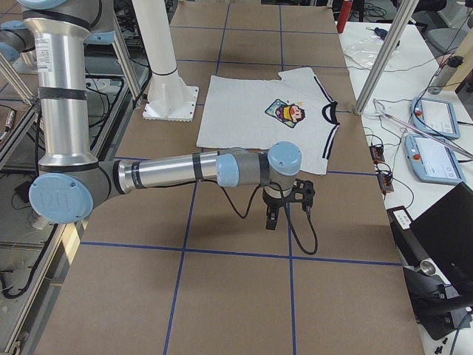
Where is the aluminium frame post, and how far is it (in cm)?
(401, 15), 102.5 cm
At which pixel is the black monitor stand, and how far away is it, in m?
(441, 311), 0.953 m
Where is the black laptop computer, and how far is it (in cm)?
(443, 233), 88.0 cm
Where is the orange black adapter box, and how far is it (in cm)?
(376, 151), 138.3 cm
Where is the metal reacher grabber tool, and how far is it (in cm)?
(379, 108), 162.0 cm
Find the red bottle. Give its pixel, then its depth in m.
(344, 12), 1.996 m
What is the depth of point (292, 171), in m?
0.603
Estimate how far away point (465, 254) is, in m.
0.821
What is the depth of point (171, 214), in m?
1.106
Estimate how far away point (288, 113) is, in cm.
144.6
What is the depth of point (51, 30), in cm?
52.3
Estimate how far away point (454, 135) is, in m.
1.460
